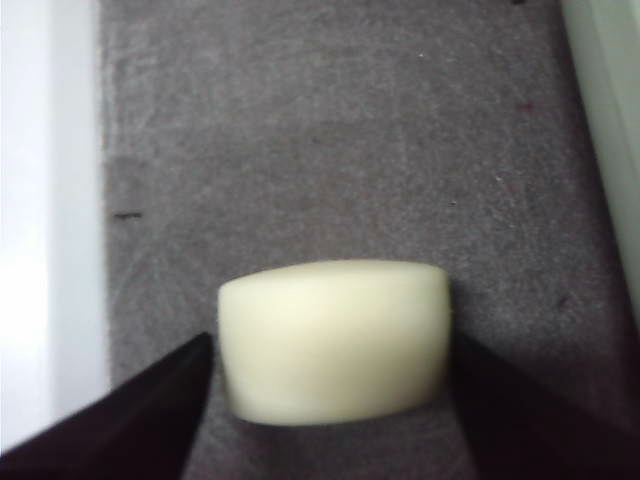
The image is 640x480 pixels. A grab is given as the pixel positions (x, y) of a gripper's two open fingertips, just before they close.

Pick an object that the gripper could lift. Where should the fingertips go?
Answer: [[327, 245], [340, 448]]

